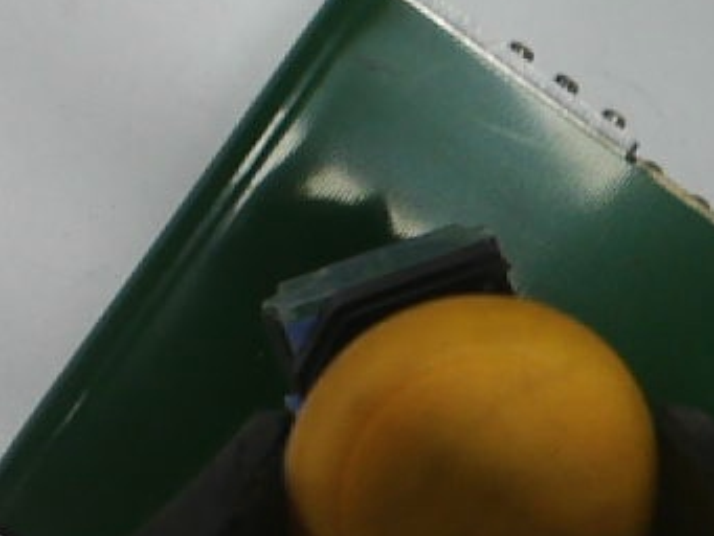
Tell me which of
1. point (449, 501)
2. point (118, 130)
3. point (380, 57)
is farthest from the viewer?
point (118, 130)

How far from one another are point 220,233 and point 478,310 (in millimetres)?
132

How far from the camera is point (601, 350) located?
10.9 centimetres

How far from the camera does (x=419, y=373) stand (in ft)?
0.341

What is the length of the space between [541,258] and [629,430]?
13.5 centimetres

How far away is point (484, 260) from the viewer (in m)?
0.135

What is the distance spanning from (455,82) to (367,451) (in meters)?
0.145

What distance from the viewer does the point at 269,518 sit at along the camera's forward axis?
10.4cm

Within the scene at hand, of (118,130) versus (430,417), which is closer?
(430,417)

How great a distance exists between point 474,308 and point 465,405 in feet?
0.038

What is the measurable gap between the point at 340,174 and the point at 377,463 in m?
0.137

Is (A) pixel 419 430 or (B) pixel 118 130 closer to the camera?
(A) pixel 419 430

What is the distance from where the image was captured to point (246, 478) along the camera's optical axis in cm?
10.4

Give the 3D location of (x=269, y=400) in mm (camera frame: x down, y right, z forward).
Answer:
(30, -20, 238)

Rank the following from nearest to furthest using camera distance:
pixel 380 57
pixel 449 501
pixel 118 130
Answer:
pixel 449 501 → pixel 380 57 → pixel 118 130

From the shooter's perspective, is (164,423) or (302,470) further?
(164,423)

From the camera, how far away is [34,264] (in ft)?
0.990

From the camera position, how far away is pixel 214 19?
0.298 metres

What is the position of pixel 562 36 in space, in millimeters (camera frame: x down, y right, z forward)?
(-70, 62, 305)

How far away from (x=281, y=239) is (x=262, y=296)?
13 millimetres

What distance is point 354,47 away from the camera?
0.758ft

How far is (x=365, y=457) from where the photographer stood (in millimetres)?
103

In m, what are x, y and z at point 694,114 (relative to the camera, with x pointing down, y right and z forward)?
(-0.048, 0.105, 0.310)
